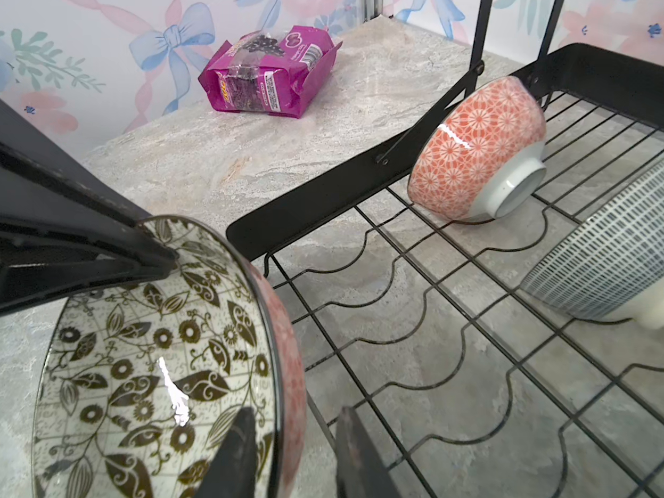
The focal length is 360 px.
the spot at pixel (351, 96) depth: 19.9 inches.
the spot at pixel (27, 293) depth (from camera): 4.9 inches.
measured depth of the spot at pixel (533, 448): 9.4 inches.
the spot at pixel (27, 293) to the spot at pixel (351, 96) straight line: 18.2 inches.
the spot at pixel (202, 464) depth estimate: 6.1 inches.
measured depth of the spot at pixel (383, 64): 21.7 inches.
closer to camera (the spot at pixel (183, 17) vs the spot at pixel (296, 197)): The spot at pixel (296, 197).
